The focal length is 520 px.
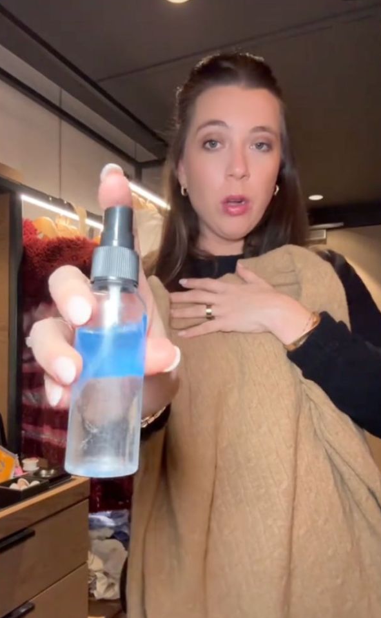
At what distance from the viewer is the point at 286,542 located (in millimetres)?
544

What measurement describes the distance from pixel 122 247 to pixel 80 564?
3.77 ft

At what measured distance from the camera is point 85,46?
1364mm

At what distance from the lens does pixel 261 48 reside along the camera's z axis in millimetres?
1420

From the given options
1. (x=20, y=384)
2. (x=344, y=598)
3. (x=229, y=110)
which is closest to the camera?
(x=344, y=598)

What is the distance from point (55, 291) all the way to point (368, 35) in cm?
140

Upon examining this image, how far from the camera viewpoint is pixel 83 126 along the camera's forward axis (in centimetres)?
171

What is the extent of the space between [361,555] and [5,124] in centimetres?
131

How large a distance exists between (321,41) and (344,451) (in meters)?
1.22

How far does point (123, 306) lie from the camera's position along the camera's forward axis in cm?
31

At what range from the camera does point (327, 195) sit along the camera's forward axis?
2957mm

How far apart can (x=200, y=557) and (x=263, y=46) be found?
131 centimetres

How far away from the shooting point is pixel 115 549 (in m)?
1.49

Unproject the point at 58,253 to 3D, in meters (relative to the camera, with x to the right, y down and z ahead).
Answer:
(-0.32, -0.14, 1.26)

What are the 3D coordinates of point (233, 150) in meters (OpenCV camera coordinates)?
(0.05, -0.20, 0.65)

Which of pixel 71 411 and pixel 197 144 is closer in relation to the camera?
pixel 71 411

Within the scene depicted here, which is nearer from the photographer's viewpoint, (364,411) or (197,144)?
(364,411)

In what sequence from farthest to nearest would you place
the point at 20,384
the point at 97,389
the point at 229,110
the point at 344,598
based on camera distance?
the point at 20,384, the point at 229,110, the point at 344,598, the point at 97,389

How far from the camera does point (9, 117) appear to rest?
4.59 feet

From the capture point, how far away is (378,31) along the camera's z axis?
1373 mm

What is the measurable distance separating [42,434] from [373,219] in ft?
8.67

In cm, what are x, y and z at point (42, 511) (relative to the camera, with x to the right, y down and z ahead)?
(-31, 42, 108)

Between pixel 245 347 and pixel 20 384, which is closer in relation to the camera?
pixel 245 347
